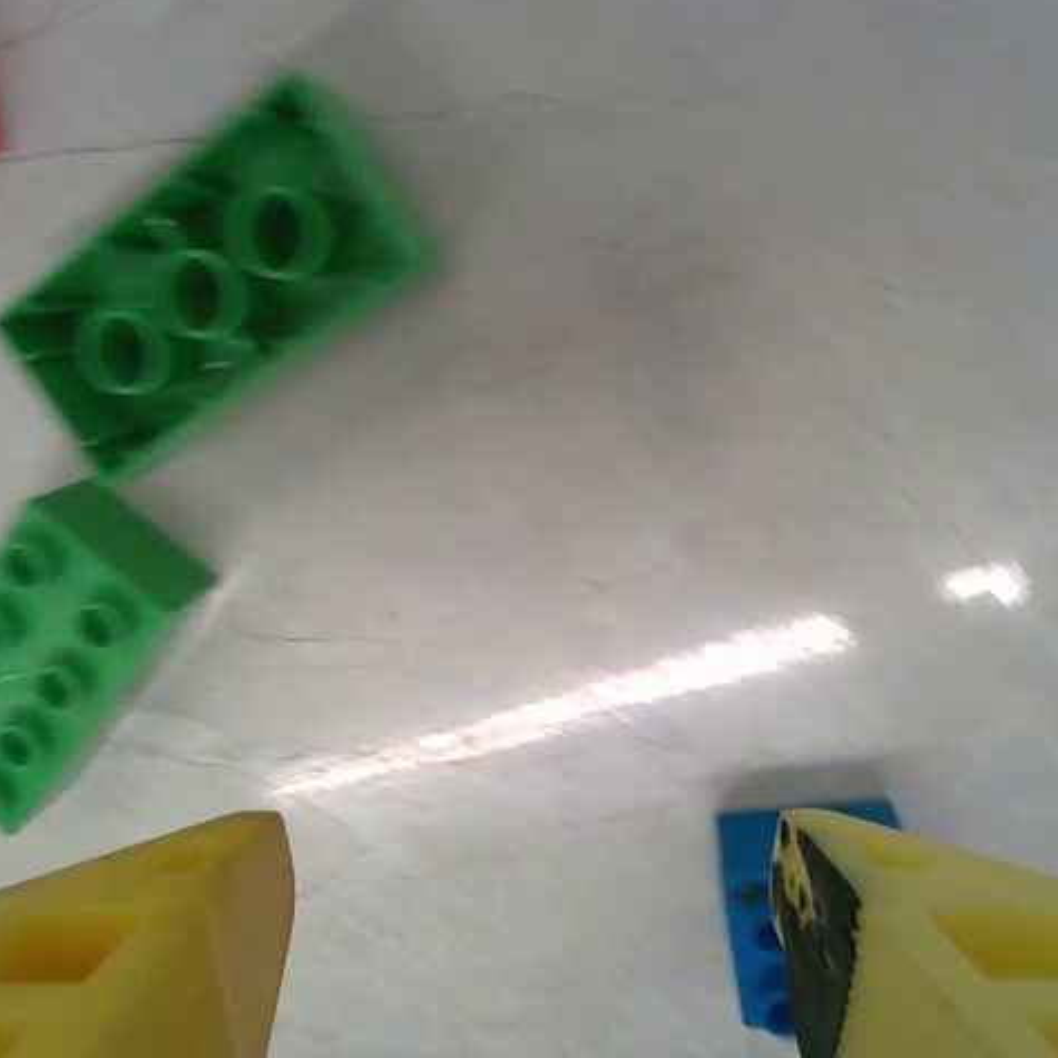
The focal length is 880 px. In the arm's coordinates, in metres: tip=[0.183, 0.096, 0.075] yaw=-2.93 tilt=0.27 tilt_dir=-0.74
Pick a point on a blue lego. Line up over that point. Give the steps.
Blue lego: pixel (746, 833)
Spot straight below the gripper: (587, 633)
Error right in the picture ≈ 0.028 m
Error up in the picture ≈ -0.035 m
Picture right, in the arm's axes = (cos(yaw), sin(yaw)) = (cos(-2.93), sin(-2.93)) = (-0.978, -0.210)
Picture up, in the arm's axes = (-sin(yaw), cos(yaw)) = (0.210, -0.978)
Move = error right · picture right + error up · picture up = 0.028 · (-0.978, -0.210) + (-0.035) · (0.210, -0.978) = (-0.035, 0.028) m
Target = tip + move = (0.183, 0.096) + (-0.035, 0.028) = (0.148, 0.124) m
Distance to move = √((-0.035)² + 0.028²) = 0.045 m
Lined up before the move (within 0.02 m)? 0.045 ≥ 0.02, so no
